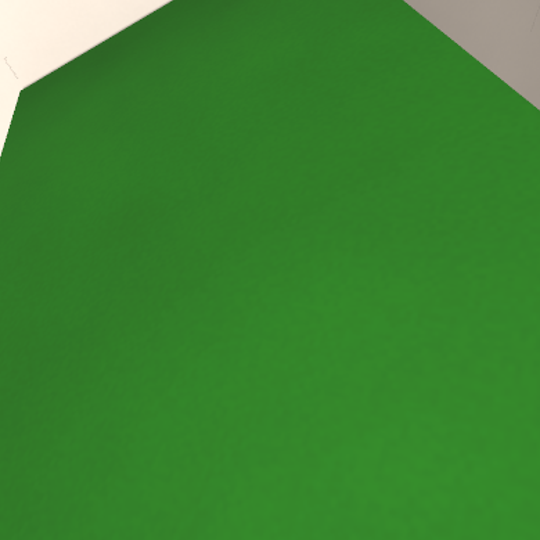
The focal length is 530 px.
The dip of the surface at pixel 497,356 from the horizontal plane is 90 deg.
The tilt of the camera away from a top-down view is 47 deg.
